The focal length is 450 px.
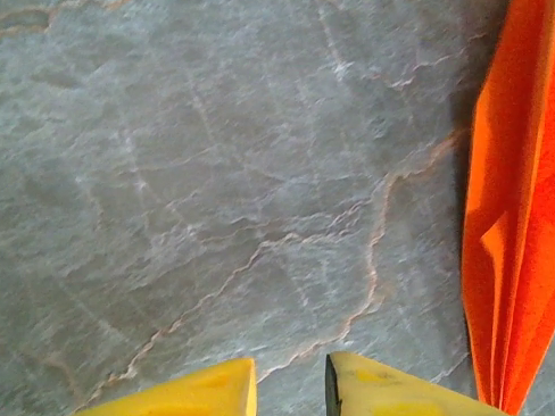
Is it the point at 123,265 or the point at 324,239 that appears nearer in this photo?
the point at 123,265

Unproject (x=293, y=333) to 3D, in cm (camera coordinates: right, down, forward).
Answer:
(0.5, 3.9, 13.7)

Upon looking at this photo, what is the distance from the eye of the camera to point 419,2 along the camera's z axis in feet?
0.53

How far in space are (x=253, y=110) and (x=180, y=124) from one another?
0.073 ft

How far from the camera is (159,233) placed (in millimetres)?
117

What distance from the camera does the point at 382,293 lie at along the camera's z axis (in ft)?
0.51

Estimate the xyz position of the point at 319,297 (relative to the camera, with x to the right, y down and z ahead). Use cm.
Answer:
(1.3, 2.8, 14.2)

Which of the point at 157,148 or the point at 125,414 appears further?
the point at 157,148

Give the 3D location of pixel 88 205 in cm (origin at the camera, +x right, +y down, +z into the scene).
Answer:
(-4.6, -0.1, 10.8)

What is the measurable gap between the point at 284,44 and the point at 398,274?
0.285 feet

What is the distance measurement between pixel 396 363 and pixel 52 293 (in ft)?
0.38

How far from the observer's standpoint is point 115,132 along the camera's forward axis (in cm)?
11.1

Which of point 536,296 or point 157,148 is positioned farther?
point 536,296

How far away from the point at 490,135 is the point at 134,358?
152 mm

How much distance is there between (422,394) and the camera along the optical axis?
71mm

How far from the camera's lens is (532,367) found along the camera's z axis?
0.18 metres

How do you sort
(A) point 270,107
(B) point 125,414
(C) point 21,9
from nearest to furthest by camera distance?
(B) point 125,414, (C) point 21,9, (A) point 270,107

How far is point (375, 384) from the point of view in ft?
0.25

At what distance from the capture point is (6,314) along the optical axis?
3.93 inches

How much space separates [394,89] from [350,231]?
2.08 inches

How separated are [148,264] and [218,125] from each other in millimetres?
42

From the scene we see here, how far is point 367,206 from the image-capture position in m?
0.15

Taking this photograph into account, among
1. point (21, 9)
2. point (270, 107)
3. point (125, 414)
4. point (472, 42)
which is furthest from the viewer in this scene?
point (472, 42)
